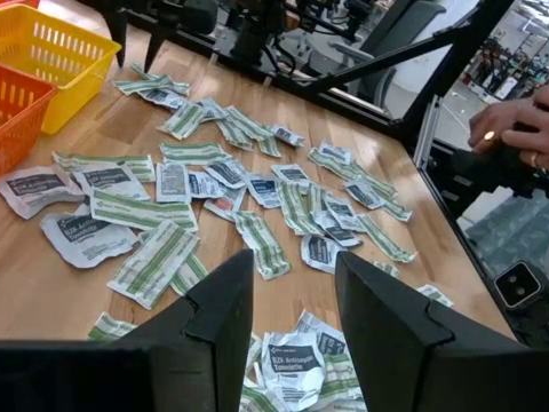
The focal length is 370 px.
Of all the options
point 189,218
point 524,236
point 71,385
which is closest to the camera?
point 71,385

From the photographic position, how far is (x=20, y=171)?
293 mm

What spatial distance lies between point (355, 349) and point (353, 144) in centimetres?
61.8

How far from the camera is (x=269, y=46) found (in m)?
0.72

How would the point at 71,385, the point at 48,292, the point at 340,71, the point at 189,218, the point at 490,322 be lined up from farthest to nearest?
1. the point at 340,71
2. the point at 490,322
3. the point at 189,218
4. the point at 48,292
5. the point at 71,385

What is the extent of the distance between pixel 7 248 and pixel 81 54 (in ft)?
0.91

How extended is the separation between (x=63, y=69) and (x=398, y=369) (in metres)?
0.49

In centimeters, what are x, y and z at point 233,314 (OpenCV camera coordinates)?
(-0.8, 2.1, 7.1)

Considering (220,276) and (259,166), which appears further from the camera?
(259,166)

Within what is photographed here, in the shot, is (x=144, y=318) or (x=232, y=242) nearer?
(x=144, y=318)

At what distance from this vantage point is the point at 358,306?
87 millimetres

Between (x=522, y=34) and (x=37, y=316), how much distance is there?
5006mm

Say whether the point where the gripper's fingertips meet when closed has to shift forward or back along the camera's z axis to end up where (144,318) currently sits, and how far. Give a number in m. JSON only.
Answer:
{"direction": "forward", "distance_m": 0.135}

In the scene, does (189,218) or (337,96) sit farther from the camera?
(337,96)

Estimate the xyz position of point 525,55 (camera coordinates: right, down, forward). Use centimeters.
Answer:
(267.5, -160.4, 400.4)

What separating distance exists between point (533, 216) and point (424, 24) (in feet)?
4.62

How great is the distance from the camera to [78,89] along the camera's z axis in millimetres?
350

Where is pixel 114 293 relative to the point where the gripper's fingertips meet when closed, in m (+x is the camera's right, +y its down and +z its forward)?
(-0.116, 0.040, 0.140)

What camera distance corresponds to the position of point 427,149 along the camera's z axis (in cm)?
74.0

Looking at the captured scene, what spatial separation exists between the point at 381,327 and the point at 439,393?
0.065ft

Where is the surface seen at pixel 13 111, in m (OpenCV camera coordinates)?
(-0.222, -0.080, 0.306)

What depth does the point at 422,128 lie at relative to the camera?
2.470ft

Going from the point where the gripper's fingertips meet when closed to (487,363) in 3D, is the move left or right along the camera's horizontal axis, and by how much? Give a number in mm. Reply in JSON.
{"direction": "right", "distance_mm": 20}

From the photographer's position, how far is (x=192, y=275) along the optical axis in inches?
11.33

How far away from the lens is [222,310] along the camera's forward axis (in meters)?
0.07

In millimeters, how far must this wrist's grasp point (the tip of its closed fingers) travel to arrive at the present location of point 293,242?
267

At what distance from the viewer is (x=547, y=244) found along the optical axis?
2.32 meters
